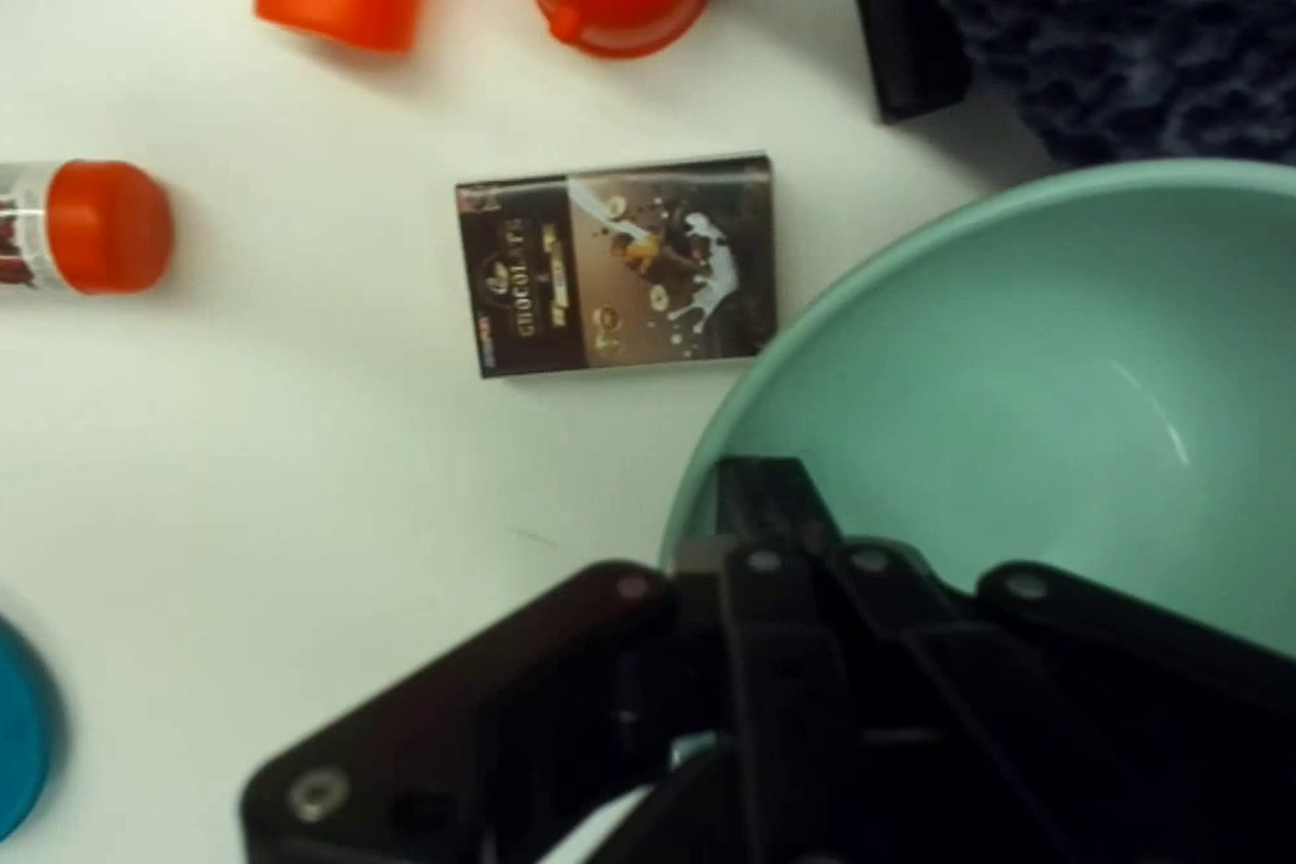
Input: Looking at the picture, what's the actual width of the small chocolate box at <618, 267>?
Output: Approximately 4.7 cm.
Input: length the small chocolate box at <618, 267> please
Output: Approximately 7.4 cm.
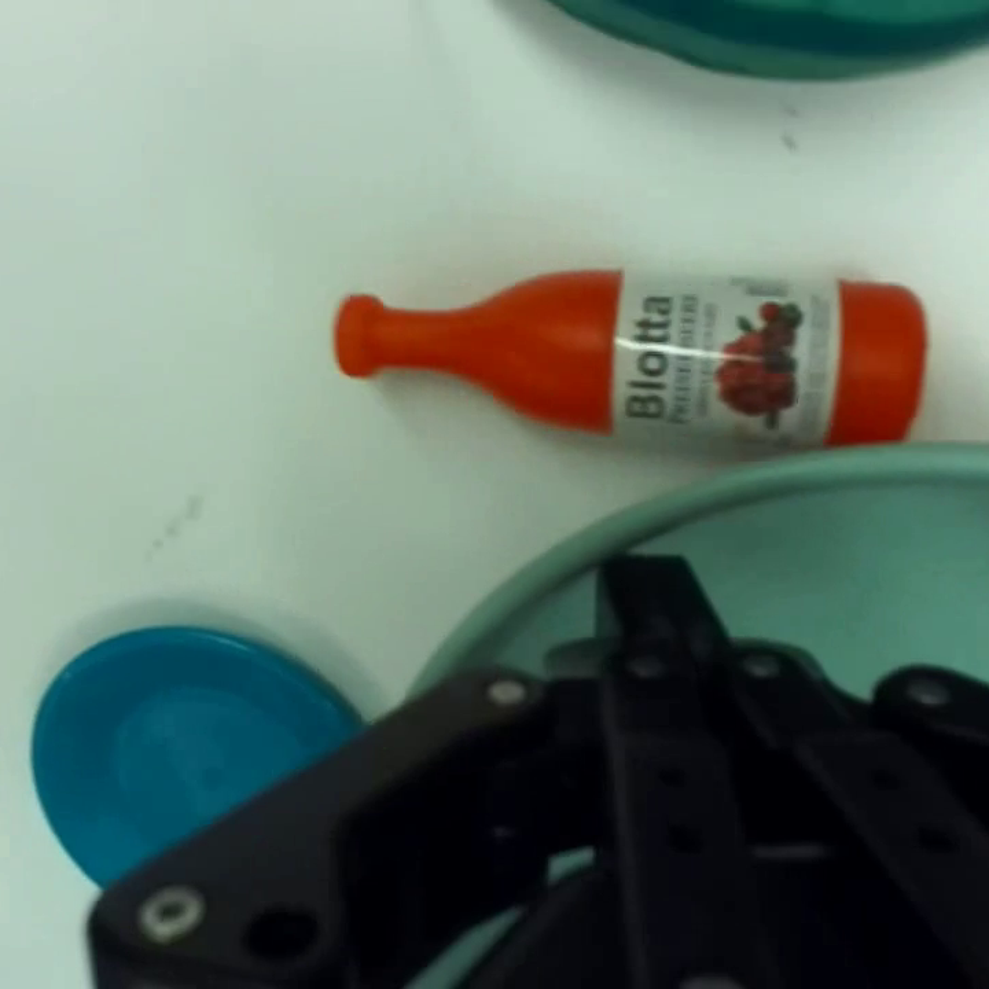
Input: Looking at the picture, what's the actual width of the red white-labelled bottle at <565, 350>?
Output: Approximately 3.2 cm.
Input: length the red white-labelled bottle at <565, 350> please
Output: Approximately 10.7 cm.
